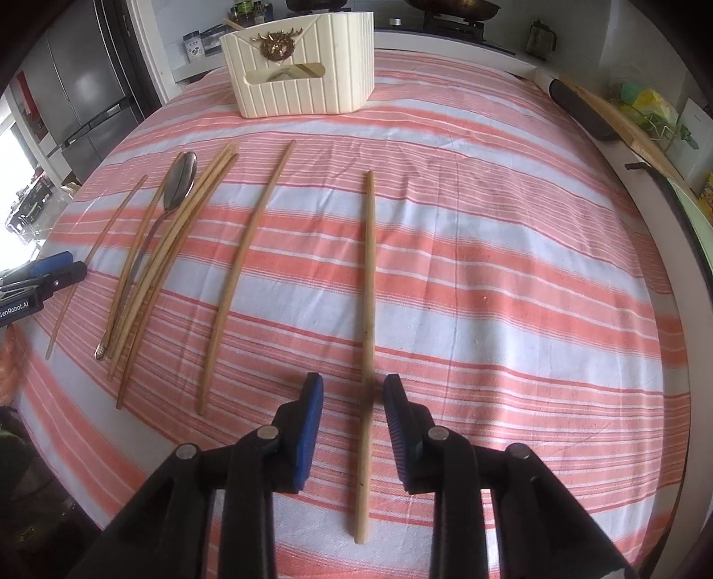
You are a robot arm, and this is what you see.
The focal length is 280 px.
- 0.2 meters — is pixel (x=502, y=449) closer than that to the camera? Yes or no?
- Yes.
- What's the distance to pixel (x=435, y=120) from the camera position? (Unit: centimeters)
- 23.7 centimeters.
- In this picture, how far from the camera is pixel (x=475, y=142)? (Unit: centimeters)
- 21.8 centimeters.
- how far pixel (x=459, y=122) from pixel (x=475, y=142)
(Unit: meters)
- 0.043 meters.
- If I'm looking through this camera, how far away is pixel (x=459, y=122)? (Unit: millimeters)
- 235 millimeters.
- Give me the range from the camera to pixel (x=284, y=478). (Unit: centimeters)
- 6.5 centimeters.
